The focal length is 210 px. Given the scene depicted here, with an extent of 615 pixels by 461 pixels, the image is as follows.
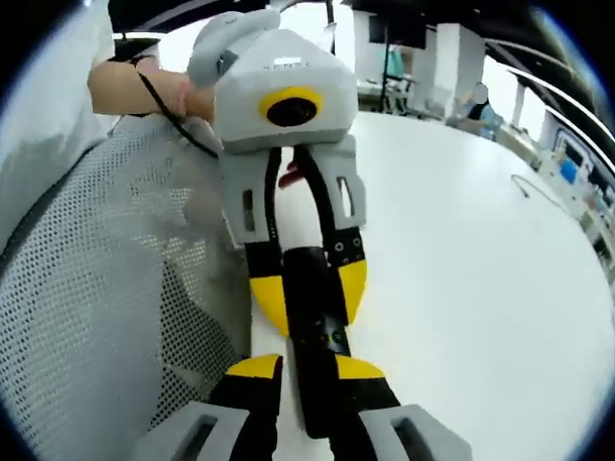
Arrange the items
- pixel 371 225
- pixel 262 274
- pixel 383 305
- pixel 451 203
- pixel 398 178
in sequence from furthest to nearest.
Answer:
pixel 398 178 → pixel 451 203 → pixel 371 225 → pixel 383 305 → pixel 262 274

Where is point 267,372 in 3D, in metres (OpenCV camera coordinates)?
(-0.018, 0.063, 0.079)

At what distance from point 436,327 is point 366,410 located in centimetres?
12.5

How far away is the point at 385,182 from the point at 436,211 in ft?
0.279

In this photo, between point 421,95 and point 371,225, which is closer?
point 371,225

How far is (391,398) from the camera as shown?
57mm

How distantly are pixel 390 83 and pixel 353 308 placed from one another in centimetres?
228.0

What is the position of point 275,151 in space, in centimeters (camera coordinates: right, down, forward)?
(-2.0, -5.0, 12.8)

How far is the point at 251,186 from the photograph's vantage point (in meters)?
0.124

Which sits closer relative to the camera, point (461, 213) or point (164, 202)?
point (164, 202)

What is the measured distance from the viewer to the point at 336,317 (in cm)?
13.3

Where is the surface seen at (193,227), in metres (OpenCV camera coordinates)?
(-0.100, -0.005, 0.168)

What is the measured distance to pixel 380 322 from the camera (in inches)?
5.81

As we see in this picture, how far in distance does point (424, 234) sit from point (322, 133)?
0.564 ft

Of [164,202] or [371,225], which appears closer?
[164,202]

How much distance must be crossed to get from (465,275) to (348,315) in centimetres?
14.2

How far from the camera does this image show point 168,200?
153 millimetres

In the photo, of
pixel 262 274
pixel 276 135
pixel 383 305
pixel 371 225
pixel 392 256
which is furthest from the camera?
pixel 371 225

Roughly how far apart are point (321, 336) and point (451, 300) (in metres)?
0.129

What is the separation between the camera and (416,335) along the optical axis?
0.137 m

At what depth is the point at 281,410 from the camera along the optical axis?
102mm

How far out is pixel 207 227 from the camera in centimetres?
18.1

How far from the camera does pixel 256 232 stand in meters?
0.126
